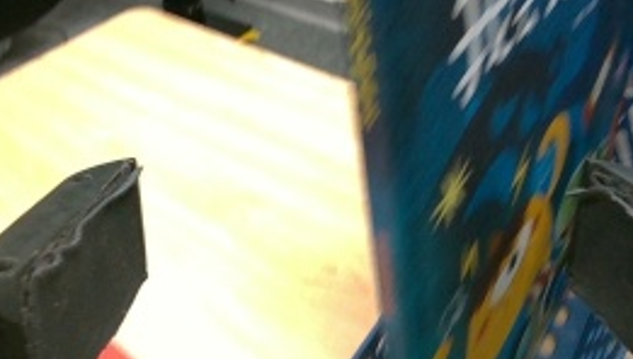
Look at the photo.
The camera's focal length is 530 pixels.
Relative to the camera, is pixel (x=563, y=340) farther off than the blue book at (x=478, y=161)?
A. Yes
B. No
A

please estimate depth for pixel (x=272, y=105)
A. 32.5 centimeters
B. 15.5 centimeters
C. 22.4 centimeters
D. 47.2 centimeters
D

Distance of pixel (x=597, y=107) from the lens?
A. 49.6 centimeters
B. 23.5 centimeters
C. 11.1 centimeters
B

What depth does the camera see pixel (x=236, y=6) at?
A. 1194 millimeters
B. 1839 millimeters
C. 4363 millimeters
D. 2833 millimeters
B

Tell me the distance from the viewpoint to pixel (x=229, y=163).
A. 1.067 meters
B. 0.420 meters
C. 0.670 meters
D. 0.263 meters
B

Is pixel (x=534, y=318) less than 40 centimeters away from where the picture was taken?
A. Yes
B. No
A

